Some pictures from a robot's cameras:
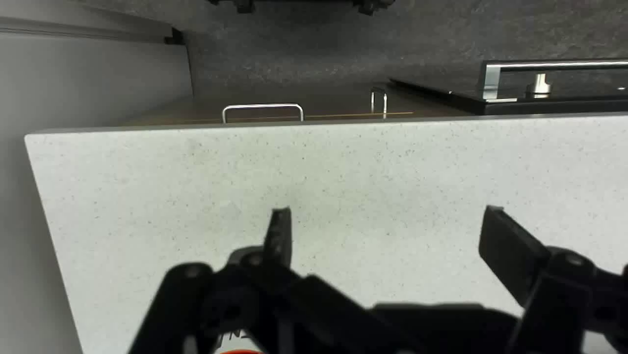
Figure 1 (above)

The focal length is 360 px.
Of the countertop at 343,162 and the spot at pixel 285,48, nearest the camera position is the countertop at 343,162.
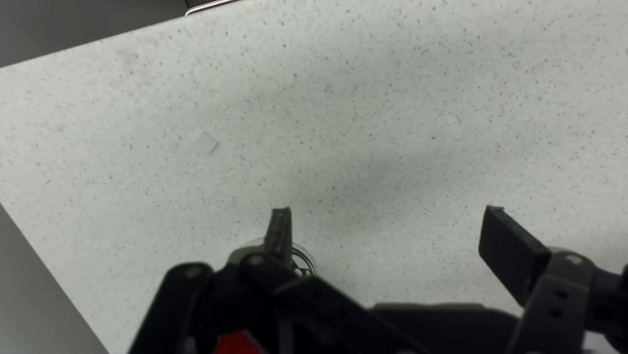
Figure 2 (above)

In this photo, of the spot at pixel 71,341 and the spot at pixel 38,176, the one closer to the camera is the spot at pixel 38,176.
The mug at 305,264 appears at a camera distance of 31.7 centimetres.
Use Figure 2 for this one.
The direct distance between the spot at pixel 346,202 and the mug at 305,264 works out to 6.6 centimetres.
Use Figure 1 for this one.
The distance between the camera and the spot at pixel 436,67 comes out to 128.0 centimetres.
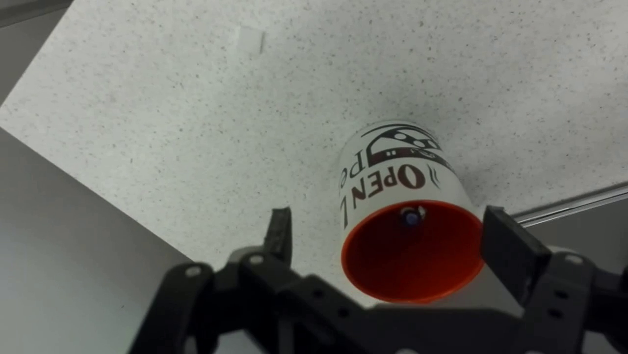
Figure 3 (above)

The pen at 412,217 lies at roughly 26.4 centimetres from the camera.
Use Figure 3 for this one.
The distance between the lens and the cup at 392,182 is 20.4 centimetres.
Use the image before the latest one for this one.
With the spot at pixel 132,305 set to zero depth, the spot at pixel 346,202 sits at -5.9 centimetres.
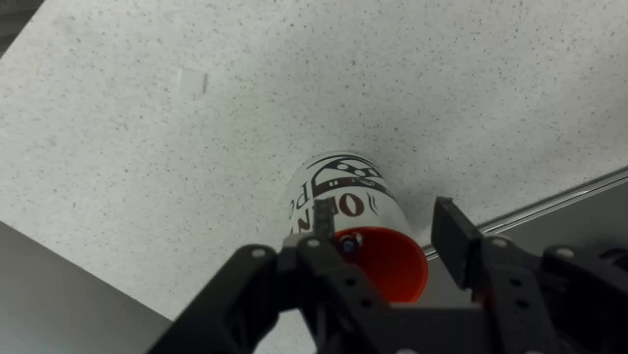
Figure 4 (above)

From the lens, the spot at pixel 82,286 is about 33.4 centimetres away.
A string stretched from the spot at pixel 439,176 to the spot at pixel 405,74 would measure 9.3 centimetres.
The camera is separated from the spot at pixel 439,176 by 30.0 centimetres.
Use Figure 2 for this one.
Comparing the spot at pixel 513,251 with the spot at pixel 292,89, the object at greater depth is the spot at pixel 292,89.
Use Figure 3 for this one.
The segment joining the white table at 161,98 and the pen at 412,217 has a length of 20.4 centimetres.
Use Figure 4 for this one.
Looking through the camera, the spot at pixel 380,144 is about 28.1 centimetres away.
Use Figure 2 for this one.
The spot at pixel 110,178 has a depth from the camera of 30.6 centimetres.
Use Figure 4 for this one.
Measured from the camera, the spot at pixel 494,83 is 26.3 centimetres away.
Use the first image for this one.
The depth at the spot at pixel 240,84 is 127.1 centimetres.
